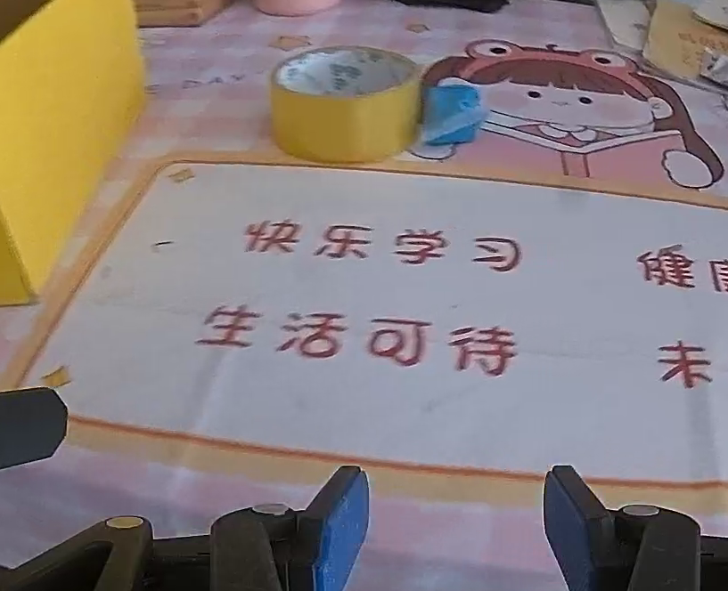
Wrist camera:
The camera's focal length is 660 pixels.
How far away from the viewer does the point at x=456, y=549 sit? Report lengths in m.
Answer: It's about 0.209m away.
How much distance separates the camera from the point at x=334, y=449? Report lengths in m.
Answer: Close to 0.241m.
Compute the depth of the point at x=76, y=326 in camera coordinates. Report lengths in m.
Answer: The depth is 0.293m.
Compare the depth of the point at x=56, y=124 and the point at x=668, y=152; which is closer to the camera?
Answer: Closer: the point at x=56, y=124
